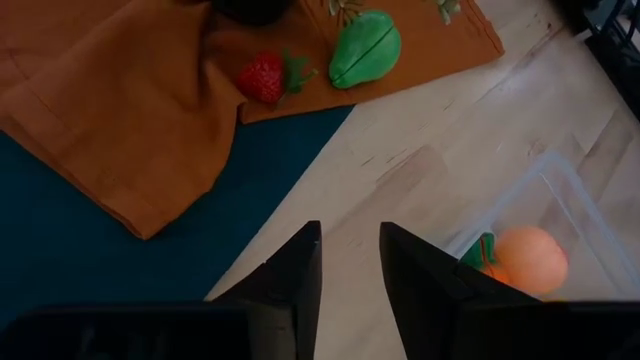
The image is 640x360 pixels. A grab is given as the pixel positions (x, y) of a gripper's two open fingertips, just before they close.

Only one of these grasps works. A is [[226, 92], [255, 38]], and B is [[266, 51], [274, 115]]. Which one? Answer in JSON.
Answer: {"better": "B", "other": "slips"}

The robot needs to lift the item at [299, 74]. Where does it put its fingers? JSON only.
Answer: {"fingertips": [[272, 126], [274, 44]]}

